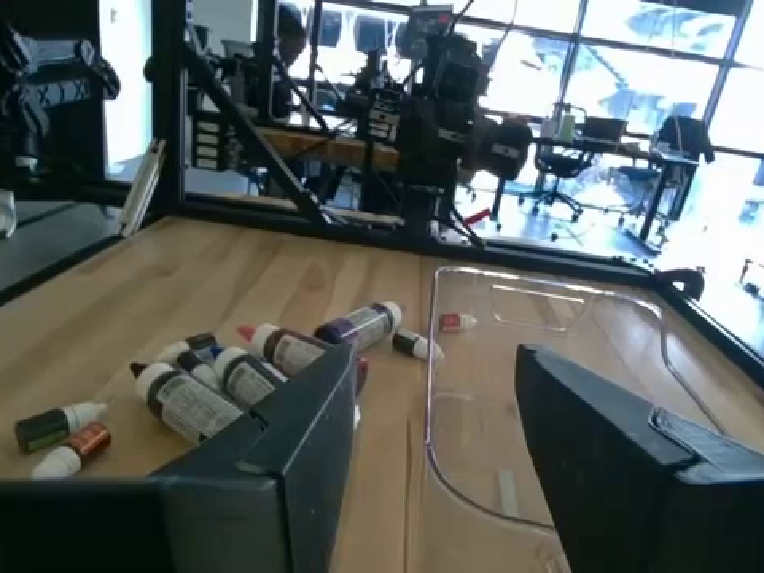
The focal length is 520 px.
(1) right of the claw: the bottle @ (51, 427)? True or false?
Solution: False.
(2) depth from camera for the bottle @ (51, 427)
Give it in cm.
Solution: It's roughly 31 cm from the lens.
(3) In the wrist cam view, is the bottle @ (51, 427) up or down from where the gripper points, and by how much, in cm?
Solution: Nudge it 13 cm down.
